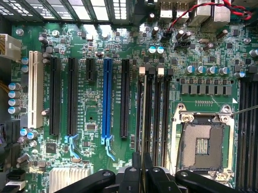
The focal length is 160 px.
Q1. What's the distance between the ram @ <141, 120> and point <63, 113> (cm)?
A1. 9.4 cm.

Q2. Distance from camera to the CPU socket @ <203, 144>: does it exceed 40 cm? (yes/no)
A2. No.

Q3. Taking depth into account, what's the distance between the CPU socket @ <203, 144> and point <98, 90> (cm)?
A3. 14.4 cm.

